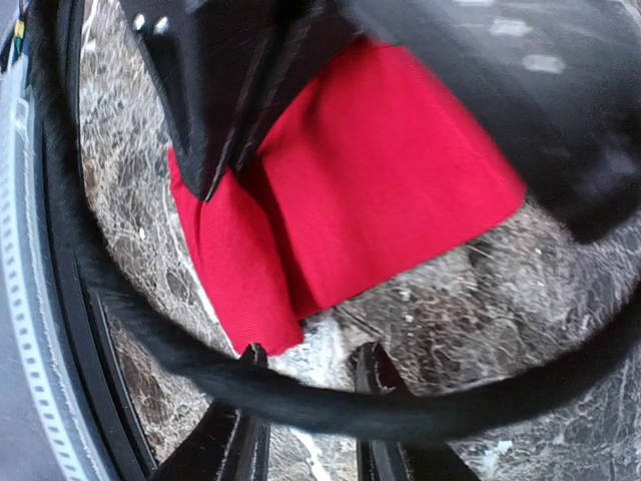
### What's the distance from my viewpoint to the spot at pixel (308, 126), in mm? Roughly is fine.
It's about 124mm away.

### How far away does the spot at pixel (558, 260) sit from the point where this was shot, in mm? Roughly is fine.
102mm or so.

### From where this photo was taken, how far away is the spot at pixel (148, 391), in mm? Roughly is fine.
153mm from the camera.

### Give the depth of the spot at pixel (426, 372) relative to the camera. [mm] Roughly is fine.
It's about 115mm away.

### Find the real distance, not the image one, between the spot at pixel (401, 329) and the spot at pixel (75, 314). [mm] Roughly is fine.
Around 181mm, point to point.

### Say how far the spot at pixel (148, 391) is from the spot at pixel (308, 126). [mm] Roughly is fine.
Approximately 149mm.

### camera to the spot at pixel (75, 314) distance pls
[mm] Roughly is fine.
Approximately 169mm.

